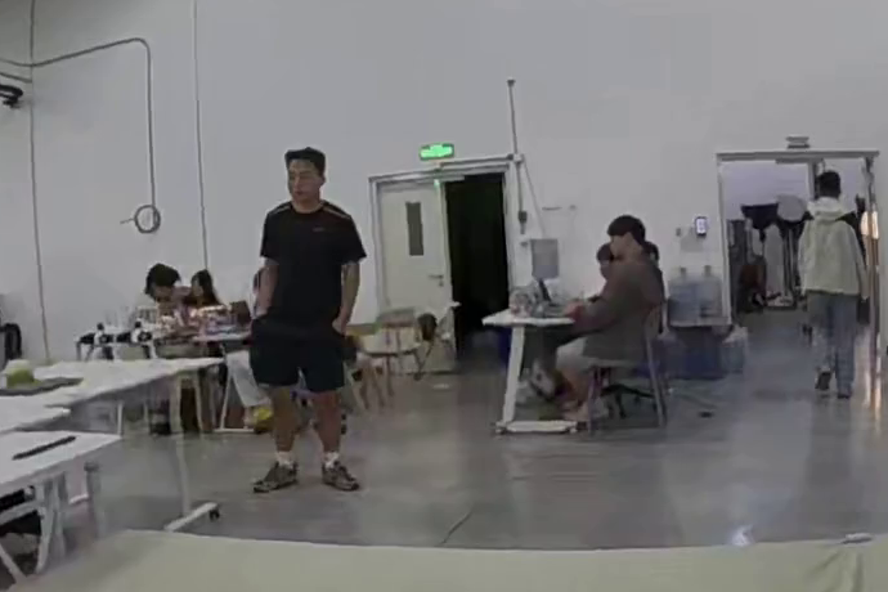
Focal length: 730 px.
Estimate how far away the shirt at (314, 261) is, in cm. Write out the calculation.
Physical span ≈ 57.8 cm
Edges: (314, 211), (314, 327)
Span in pixels = 327 - 211 = 116 px
Distance = focal length · physical span / span in pixels = 730 · 57.8 / 116 = 363.7 cm
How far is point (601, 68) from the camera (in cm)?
679.4
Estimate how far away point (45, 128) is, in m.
8.184
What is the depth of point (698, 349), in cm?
607.4
